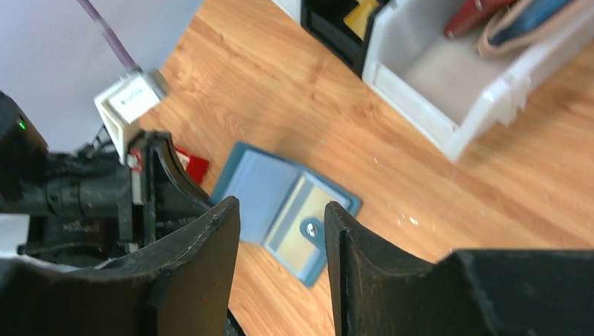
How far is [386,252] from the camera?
0.083 m

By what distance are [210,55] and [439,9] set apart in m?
0.355

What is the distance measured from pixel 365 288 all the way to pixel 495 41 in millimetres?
235

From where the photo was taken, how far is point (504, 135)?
0.265m

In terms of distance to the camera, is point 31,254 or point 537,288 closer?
point 537,288

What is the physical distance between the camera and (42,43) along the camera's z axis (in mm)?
506

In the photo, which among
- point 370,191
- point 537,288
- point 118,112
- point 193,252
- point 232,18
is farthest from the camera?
point 232,18

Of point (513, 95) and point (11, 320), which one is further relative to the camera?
point (513, 95)

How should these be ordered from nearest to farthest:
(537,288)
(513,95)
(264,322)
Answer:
(537,288) < (513,95) < (264,322)

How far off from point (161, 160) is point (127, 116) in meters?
0.045

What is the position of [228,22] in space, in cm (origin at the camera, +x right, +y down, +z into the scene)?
(-11.1, -23.6, 51.1)

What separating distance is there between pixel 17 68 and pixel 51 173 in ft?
1.294

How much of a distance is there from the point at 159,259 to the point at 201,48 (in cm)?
52.3

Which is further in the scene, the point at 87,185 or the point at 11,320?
the point at 87,185

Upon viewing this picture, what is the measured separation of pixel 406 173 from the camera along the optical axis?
0.985 ft

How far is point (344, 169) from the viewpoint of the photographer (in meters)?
0.335

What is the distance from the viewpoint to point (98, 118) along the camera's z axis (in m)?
0.630

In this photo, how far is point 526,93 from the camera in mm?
220

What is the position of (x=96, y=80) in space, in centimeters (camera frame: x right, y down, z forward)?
(-37.6, -16.4, 58.6)

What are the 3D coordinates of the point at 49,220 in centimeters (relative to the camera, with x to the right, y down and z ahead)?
(-28.0, 5.9, 35.3)

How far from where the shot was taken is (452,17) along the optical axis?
0.292 m

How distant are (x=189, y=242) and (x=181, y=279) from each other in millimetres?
20

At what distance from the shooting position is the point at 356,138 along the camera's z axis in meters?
0.337
